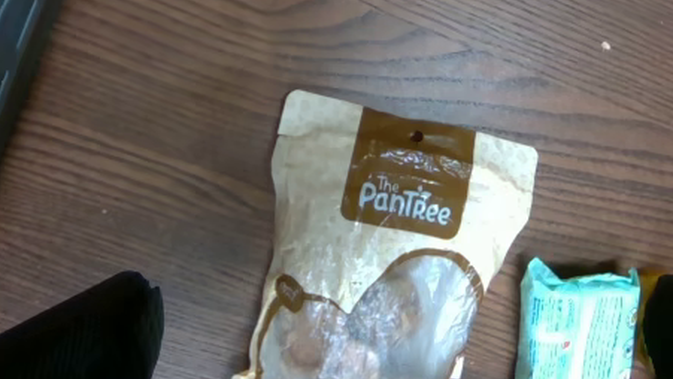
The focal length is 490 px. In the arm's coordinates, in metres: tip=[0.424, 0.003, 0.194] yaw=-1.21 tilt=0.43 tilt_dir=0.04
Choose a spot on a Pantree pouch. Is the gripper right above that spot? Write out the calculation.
Pantree pouch: at (405, 191)
Where the gripper would land: (341, 177)
Gap right in the image ≈ 0.035 m
Gap up in the image ≈ -0.008 m
Image right, in the arm's axes = (cos(yaw), sin(yaw)) = (cos(-1.21), sin(-1.21)) = (0.353, -0.936)
Image up, in the arm's axes = (-sin(yaw), cos(yaw)) = (0.936, 0.353)
Move = gap right · image right + gap up · image up = 0.035 · (0.353, -0.936) + (-0.008) · (0.936, 0.353) = (0.005, -0.036) m
New position = tip + move = (0.424, 0.003) + (0.005, -0.036) = (0.429, -0.033) m
Length of the move = √(0.005² + (-0.036)²) = 0.036 m
Lined up (within 0.02 m)? 0.036 ≥ 0.02, so no
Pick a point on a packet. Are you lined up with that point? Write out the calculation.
Packet: at (581, 311)
Where the gripper would land: (341, 177)
Gap right in the image ≈ 0.144 m
Gap up in the image ≈ -0.082 m
Image right, in the arm's axes = (cos(yaw), sin(yaw)) = (cos(-1.21), sin(-1.21)) = (0.353, -0.936)
Image up, in the arm's axes = (-sin(yaw), cos(yaw)) = (0.936, 0.353)
Move = gap right · image right + gap up · image up = 0.144 · (0.353, -0.936) + (-0.082) · (0.936, 0.353) = (-0.026, -0.164) m
New position = tip + move = (0.424, 0.003) + (-0.026, -0.164) = (0.398, -0.161) m
Length of the move = √((-0.026)² + (-0.164)²) = 0.166 m
Lined up (within 0.02 m)? 0.166 ≥ 0.02, so no
